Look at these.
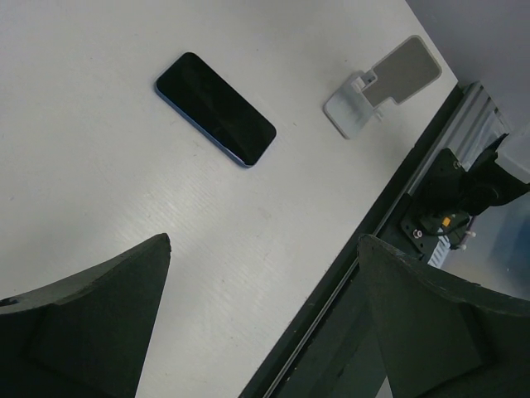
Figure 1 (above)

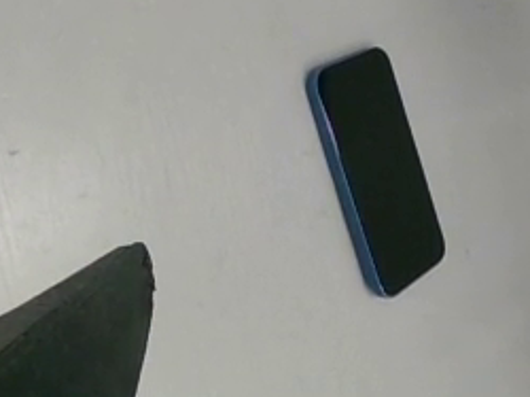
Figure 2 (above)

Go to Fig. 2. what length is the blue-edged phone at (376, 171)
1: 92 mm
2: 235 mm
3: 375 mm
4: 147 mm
4
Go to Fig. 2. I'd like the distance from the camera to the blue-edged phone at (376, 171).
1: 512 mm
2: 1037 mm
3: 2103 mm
1
